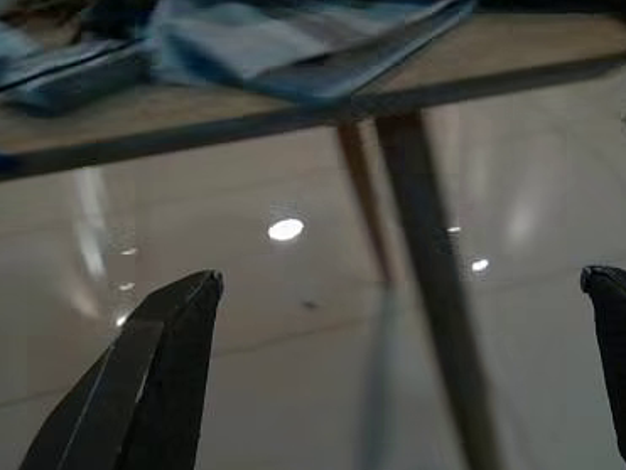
(1) So how far away from us is the point at x=91, y=69 in this picture?
Solution: Looks like 41.1 cm.
(2) Is the point at x=64, y=157 nearer the camera than the table leg located at x=437, y=268 is? Write 1 for yes and 0 for no.
Solution: 1
(3) What depth does the camera see the point at x=230, y=14 at?
Solution: Approximately 45.4 cm.
